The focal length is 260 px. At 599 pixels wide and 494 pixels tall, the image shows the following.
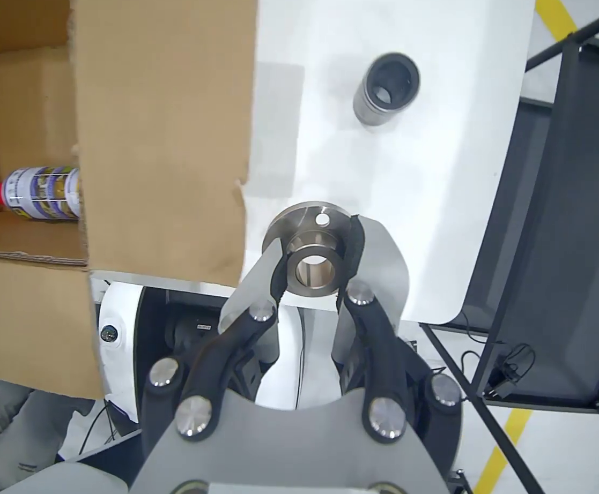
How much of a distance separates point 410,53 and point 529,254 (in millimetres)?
495

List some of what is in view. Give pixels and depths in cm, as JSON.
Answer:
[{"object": "flanged metal bushing", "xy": [314, 270], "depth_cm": 13.1}, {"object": "sleeve", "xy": [388, 89], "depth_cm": 25.3}, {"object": "spray can", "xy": [42, 191], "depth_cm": 26.7}]

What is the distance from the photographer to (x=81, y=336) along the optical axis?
200 millimetres

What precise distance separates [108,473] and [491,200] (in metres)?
0.674

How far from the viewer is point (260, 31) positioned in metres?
0.271

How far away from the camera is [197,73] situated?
0.484 feet

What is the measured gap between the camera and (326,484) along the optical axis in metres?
0.049

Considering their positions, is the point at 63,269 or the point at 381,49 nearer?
the point at 63,269

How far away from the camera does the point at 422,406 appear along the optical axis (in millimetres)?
66

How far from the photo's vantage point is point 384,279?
0.281 feet

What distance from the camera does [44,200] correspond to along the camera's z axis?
269 mm

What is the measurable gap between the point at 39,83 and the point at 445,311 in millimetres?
625

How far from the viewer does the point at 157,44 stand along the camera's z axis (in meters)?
0.143

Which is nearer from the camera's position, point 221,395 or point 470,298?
point 221,395

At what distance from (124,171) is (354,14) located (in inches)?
11.44

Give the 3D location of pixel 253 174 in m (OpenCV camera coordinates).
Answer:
(-0.058, -0.091, 0.318)

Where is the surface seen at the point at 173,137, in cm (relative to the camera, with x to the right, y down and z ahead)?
(-8.1, -7.0, 15.9)

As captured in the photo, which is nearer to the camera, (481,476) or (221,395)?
(221,395)
